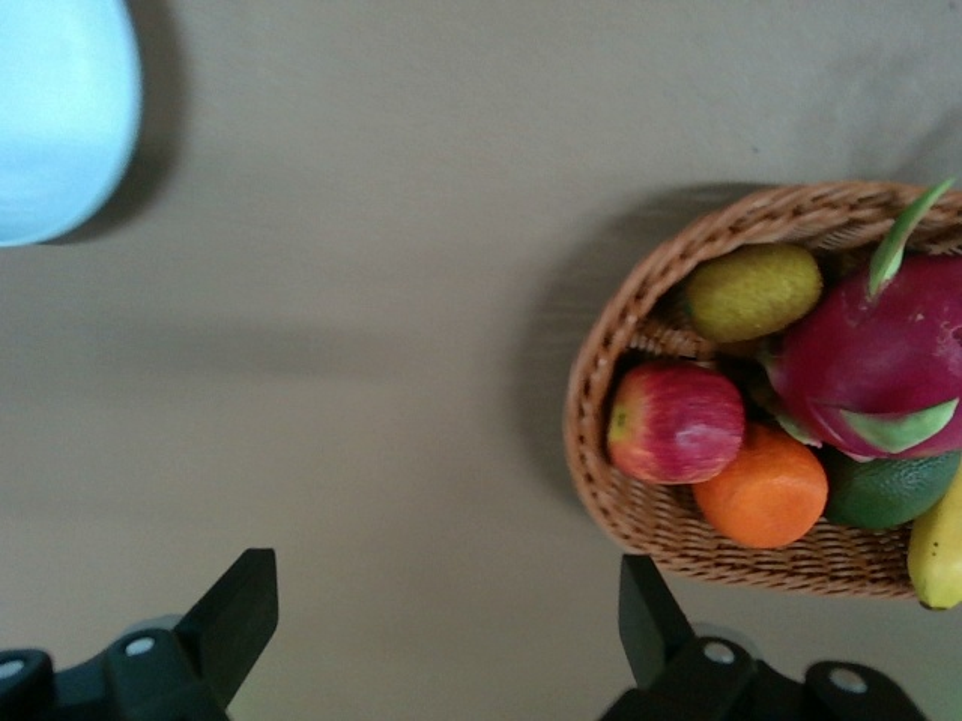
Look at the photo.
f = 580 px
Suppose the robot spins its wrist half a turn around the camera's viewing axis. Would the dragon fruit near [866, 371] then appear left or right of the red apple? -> left
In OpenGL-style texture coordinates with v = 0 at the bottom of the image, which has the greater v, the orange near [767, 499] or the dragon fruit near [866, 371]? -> the dragon fruit
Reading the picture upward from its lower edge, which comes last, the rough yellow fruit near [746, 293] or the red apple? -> the rough yellow fruit
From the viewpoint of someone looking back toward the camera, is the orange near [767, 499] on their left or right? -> left
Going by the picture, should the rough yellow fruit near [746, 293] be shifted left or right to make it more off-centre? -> right
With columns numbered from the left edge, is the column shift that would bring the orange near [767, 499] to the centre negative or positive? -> negative
